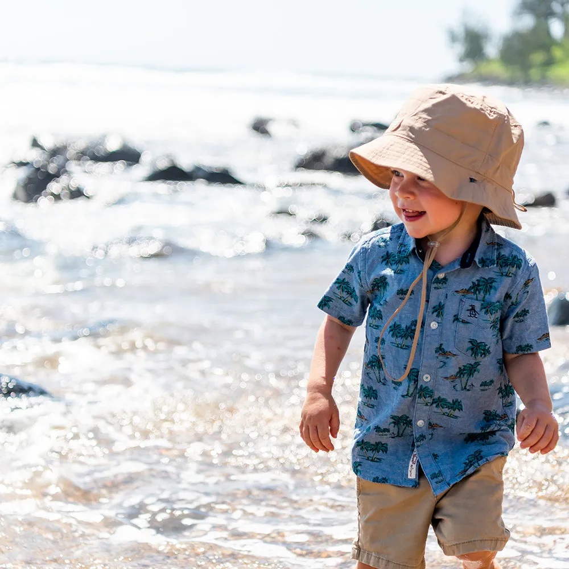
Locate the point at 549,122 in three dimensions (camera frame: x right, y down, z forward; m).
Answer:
(8.57, -5.24, 28.94)

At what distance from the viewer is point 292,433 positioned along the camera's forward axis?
3719mm

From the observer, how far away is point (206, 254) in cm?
845

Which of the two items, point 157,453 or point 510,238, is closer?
point 157,453

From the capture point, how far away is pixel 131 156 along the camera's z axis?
53.2 feet

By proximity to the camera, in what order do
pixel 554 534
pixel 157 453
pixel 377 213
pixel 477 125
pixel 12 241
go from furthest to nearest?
pixel 377 213, pixel 12 241, pixel 157 453, pixel 554 534, pixel 477 125

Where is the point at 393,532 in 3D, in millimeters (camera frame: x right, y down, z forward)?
(271, 618, 2232)

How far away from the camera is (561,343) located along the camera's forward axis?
4848 mm

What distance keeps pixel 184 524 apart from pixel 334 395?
53.9 inches

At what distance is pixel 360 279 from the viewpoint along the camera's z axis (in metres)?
2.32

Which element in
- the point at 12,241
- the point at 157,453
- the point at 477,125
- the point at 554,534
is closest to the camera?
the point at 477,125

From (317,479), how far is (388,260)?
1.27 m

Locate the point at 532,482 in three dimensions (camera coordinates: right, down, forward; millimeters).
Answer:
(876, 699, 3162)

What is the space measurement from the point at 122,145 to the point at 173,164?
2.94 m

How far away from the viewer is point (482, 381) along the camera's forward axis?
2205 mm

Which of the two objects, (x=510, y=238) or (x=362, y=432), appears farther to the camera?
(x=510, y=238)

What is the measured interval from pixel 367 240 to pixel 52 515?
1476 mm

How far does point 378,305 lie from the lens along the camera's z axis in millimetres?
2279

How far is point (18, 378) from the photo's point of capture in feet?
13.6

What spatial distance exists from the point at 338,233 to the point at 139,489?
6698 millimetres

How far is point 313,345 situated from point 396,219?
16.9 ft

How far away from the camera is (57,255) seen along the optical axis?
316 inches

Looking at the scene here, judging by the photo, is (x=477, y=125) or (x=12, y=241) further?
(x=12, y=241)
